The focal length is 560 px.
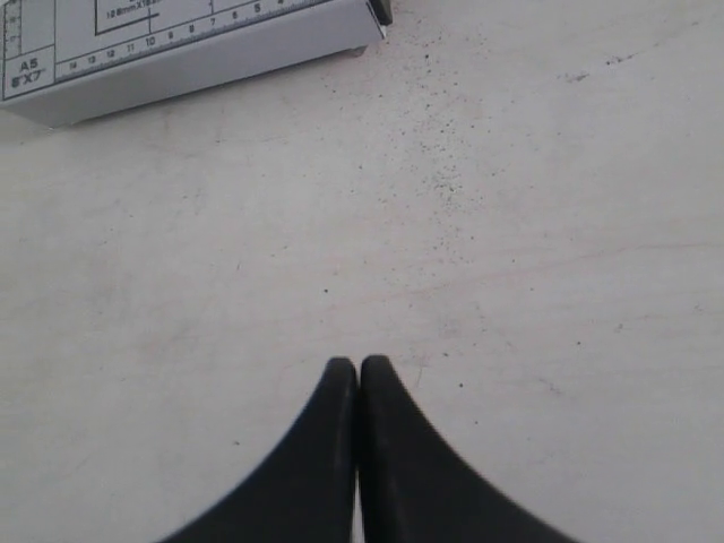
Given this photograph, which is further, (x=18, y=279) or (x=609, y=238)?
(x=18, y=279)

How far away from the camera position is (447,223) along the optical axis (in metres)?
0.222

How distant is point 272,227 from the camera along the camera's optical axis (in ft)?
0.805

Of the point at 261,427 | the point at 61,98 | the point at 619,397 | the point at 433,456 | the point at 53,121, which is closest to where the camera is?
the point at 433,456

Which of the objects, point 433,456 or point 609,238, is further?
point 609,238

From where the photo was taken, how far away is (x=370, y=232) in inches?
9.10

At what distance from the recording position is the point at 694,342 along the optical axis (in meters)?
0.189

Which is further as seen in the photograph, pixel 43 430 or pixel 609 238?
pixel 43 430

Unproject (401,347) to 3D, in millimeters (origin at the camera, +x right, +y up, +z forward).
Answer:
(16, -39, 219)

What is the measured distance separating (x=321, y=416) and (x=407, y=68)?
183 millimetres

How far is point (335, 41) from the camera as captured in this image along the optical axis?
0.765ft

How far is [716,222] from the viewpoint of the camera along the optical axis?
0.193m

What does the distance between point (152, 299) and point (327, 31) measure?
142 millimetres

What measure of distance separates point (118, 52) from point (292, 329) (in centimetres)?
13.9

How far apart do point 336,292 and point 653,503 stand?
0.437 feet

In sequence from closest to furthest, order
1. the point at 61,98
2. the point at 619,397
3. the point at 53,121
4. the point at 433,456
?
1. the point at 433,456
2. the point at 619,397
3. the point at 61,98
4. the point at 53,121

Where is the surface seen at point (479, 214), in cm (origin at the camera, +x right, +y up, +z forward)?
(4.7, 1.3, 21.9)

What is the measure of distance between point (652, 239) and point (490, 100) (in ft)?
0.263

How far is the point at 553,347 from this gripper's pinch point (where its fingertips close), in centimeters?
10.8

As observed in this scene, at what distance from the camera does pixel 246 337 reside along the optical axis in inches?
9.47

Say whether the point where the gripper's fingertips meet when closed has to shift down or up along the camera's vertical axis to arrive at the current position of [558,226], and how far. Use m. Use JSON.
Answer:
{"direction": "up", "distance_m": 0.040}

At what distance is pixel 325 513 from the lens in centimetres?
6.4

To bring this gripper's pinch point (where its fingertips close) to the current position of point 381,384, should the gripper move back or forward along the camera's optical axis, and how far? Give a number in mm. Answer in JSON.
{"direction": "back", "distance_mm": 19}

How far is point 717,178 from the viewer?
196mm

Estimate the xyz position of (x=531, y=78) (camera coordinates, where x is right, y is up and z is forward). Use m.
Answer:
(0.067, 0.067, 0.221)

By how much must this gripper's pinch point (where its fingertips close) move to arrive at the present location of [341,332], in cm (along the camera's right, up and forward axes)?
(-0.7, -0.2, 10.8)

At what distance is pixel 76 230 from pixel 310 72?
0.139 meters
